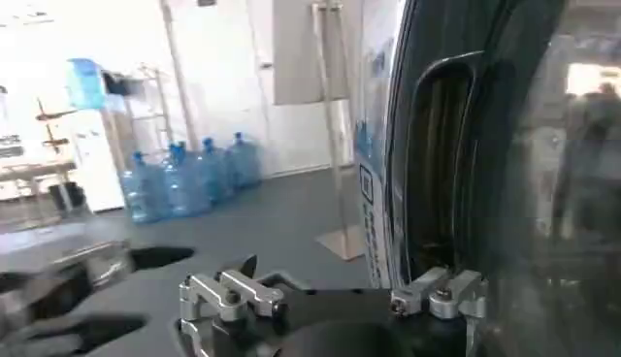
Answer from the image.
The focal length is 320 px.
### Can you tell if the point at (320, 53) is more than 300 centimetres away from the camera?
No

